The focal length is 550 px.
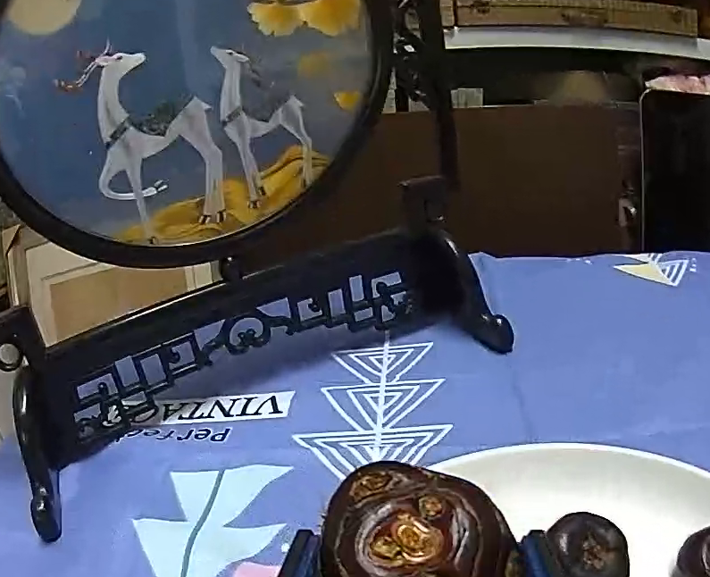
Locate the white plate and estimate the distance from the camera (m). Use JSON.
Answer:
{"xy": [676, 476], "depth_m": 0.225}

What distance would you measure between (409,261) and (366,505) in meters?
0.375

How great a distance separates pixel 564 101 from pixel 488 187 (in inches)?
10.52

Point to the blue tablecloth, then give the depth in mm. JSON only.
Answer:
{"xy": [603, 356], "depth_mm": 401}

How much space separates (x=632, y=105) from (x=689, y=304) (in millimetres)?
745

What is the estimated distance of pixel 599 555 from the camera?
19.3cm

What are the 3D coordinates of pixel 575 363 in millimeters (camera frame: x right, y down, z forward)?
(171, 54, 400)

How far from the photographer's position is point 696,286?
49.5 centimetres

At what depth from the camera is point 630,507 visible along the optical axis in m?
0.232

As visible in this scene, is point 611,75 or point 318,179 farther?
point 611,75

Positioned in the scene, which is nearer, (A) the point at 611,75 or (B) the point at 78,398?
(B) the point at 78,398

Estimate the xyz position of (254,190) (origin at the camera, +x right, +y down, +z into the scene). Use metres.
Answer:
(-0.073, -0.073, 0.394)

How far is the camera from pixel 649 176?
986mm

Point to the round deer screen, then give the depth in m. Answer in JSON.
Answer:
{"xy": [175, 63], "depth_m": 0.345}

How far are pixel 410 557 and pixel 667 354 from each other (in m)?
0.377

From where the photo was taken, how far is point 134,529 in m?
0.296

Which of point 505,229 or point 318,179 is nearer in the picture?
point 318,179

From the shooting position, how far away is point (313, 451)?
0.345 meters

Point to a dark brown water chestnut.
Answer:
[418, 568]

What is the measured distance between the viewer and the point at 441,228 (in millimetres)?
464

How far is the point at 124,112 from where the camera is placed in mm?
340
